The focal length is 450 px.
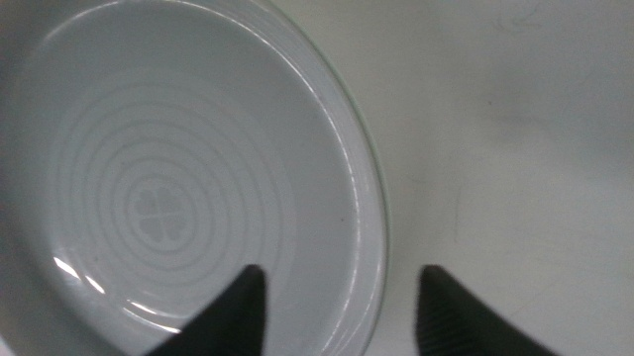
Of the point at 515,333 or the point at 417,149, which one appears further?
the point at 417,149

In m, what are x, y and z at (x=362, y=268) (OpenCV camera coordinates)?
(0.017, 0.035, 0.171)

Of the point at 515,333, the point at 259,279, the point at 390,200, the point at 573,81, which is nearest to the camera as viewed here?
the point at 515,333

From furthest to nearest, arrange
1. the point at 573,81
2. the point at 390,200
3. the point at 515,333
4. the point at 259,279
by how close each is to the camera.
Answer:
the point at 390,200 > the point at 573,81 > the point at 259,279 > the point at 515,333

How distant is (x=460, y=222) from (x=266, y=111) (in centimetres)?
8.0

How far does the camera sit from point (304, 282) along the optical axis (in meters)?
0.174

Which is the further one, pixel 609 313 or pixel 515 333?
pixel 609 313

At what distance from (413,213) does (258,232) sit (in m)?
0.061

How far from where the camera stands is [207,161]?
17.7 cm

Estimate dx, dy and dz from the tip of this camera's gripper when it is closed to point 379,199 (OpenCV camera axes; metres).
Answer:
(0.016, -0.023, 0.045)

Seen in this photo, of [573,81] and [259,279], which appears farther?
[573,81]

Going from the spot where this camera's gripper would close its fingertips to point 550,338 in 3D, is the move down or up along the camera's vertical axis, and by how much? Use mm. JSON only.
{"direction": "down", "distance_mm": 22}

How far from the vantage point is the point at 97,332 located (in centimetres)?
19.4

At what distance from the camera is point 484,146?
14.8 cm

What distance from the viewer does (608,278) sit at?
140 millimetres

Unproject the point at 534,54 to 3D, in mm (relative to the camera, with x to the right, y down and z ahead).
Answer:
(67, -38, 138)

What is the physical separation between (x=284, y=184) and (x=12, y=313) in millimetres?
127

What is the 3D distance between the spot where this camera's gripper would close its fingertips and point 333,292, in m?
0.058

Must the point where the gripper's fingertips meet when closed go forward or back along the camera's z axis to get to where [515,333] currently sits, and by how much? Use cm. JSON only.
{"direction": "back", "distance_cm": 3.6}

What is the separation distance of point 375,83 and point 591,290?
96 millimetres

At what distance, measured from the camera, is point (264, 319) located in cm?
12.2

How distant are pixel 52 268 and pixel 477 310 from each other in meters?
0.180

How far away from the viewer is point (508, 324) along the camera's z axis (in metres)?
0.087

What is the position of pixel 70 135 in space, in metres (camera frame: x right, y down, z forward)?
(-0.100, -0.017, 0.184)

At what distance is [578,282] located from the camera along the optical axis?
0.144 meters

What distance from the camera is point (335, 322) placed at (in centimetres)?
17.8

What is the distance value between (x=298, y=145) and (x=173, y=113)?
5.2 cm
